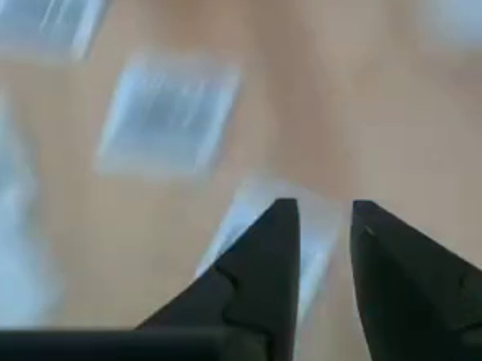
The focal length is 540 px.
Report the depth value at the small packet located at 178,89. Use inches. Around 10.1 inches.
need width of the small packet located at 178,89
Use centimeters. About 5.3 centimeters, judging by the image.
